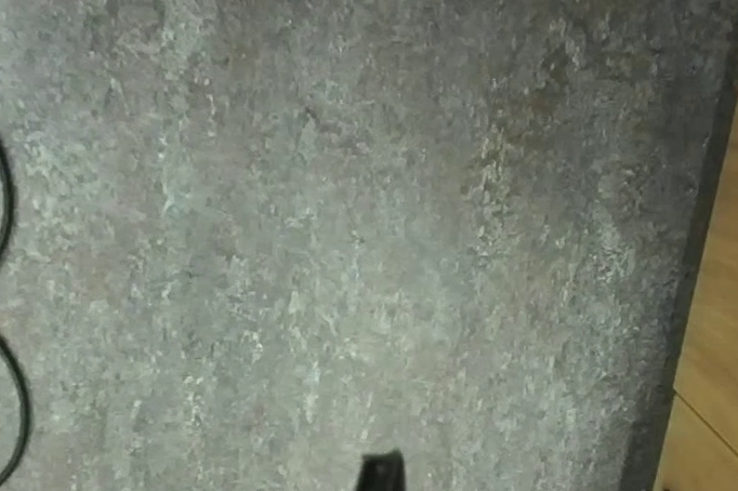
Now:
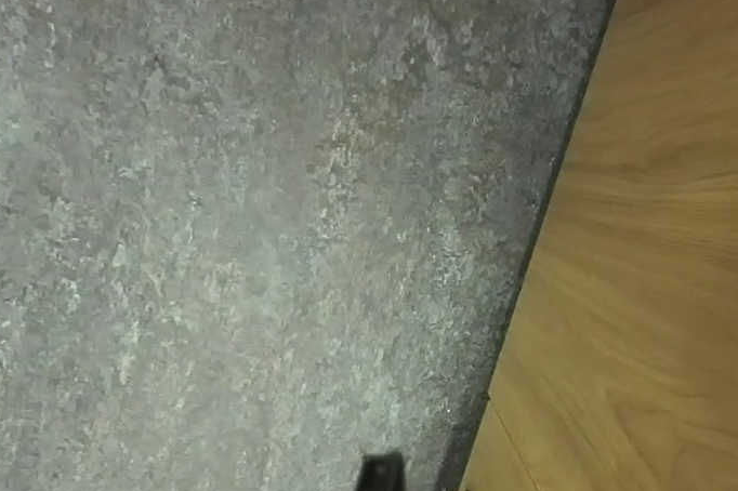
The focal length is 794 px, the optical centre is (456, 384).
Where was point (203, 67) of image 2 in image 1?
[352, 110]
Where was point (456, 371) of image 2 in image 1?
[629, 368]
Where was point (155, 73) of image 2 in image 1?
[308, 123]
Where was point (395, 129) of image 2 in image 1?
[543, 137]
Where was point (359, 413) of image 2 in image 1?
[536, 422]
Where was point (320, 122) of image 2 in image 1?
[469, 143]
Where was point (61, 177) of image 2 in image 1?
[233, 237]
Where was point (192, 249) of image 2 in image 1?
[359, 285]
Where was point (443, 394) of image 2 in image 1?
[618, 393]
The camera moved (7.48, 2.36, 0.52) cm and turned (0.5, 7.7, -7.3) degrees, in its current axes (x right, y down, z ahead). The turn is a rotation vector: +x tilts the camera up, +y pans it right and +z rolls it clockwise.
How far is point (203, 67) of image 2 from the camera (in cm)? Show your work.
Match in image 1: (352, 110)
Lens distortion: small
Without the rotation = (352, 110) rotated by (-0.5, -7.7, 7.3) degrees = (278, 93)
Parallax in x = 278 - 203 = 75 px
Pixels from centre = 278 - 456 = -178 px
Depth = (focal length × move right - pixels from centre × move ahead) / parallax = (794 × 7.48 - (-178) × 0.52) / 75 = (5939.12 - (-92.56)) / 75 = 6031.68 / 75 = 80.4 cm
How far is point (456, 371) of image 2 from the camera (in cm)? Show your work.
Match in image 1: (629, 368)
Lens distortion: small
Without the rotation = (629, 368) rotated by (-0.5, -7.7, 7.3) degrees = (520, 390)
Parallax in x = 520 - 456 = 64 px
Pixels from centre = 520 - 456 = 64 px
Depth = (focal length × move right - pixels from centre × move ahead) / parallax = (794 × 7.48 - 64 × 0.52) / 64 = (5939.12 - 33.28) / 64 = 5905.84 / 64 = 92.3 cm
